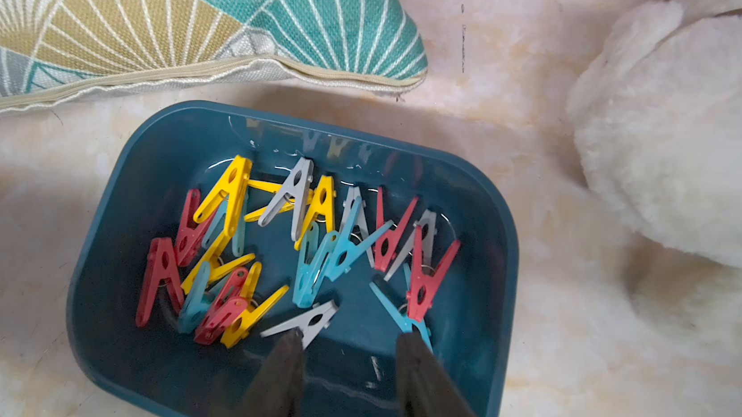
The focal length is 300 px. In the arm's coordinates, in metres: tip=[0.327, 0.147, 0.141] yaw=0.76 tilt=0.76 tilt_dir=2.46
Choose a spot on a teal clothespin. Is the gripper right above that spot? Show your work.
Teal clothespin: at (404, 319)
Where the gripper would land: (367, 316)
Gap right in the picture: about 0.025 m
Gap up in the picture: about 0.001 m
Picture right, in the arm's axes = (cos(yaw), sin(yaw)) = (cos(0.76), sin(0.76)) = (0.725, 0.689)
Picture up, in the arm's axes = (-sin(yaw), cos(yaw)) = (-0.689, 0.725)
Move = gap right * picture right + gap up * picture up = 0.025 * (0.725, 0.689) + 0.001 * (-0.689, 0.725) = (0.017, 0.018) m
Goal = tip + move = (0.327, 0.147) + (0.017, 0.018) = (0.344, 0.165) m
Distance to move = sqrt(0.017^2 + 0.018^2) = 0.025 m
Lined up (within 0.02 m)? 0.025 >= 0.02, so no
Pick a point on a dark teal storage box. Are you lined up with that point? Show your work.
Dark teal storage box: at (183, 380)
Where the gripper would land: (367, 316)
Gap right in the picture: about -0.108 m
Gap up in the picture: about -0.031 m
Picture right, in the arm's axes = (cos(yaw), sin(yaw)) = (cos(0.76), sin(0.76)) = (0.725, 0.689)
Picture up, in the arm's axes = (-sin(yaw), cos(yaw)) = (-0.689, 0.725)
Move = gap right * picture right + gap up * picture up = -0.108 * (0.725, 0.689) + (-0.031) * (-0.689, 0.725) = (-0.057, -0.097) m
Goal = tip + move = (0.327, 0.147) + (-0.057, -0.097) = (0.270, 0.050) m
Distance to move = sqrt((-0.057)^2 + (-0.097)^2) = 0.113 m
Lined up (within 0.02 m)? 0.113 >= 0.02, so no
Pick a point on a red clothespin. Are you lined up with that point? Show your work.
Red clothespin: at (162, 271)
Where the gripper would land: (367, 316)
Gap right in the picture: about -0.149 m
Gap up in the picture: about 0.028 m
Picture right, in the arm's axes = (cos(yaw), sin(yaw)) = (cos(0.76), sin(0.76)) = (0.725, 0.689)
Picture up, in the arm's axes = (-sin(yaw), cos(yaw)) = (-0.689, 0.725)
Move = gap right * picture right + gap up * picture up = -0.149 * (0.725, 0.689) + 0.028 * (-0.689, 0.725) = (-0.127, -0.082) m
Goal = tip + move = (0.327, 0.147) + (-0.127, -0.082) = (0.200, 0.065) m
Distance to move = sqrt((-0.127)^2 + (-0.082)^2) = 0.151 m
Lined up (within 0.02 m)? 0.151 >= 0.02, so no
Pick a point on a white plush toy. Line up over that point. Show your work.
White plush toy: at (669, 105)
Where the gripper would land: (367, 316)
Gap right in the picture: about 0.143 m
Gap up in the picture: about 0.096 m
Picture right, in the arm's axes = (cos(yaw), sin(yaw)) = (cos(0.76), sin(0.76)) = (0.725, 0.689)
Picture up, in the arm's axes = (-sin(yaw), cos(yaw)) = (-0.689, 0.725)
Move = gap right * picture right + gap up * picture up = 0.143 * (0.725, 0.689) + 0.096 * (-0.689, 0.725) = (0.038, 0.168) m
Goal = tip + move = (0.327, 0.147) + (0.038, 0.168) = (0.365, 0.315) m
Distance to move = sqrt(0.038^2 + 0.168^2) = 0.172 m
Lined up to begin with (within 0.02 m)? 0.172 >= 0.02, so no
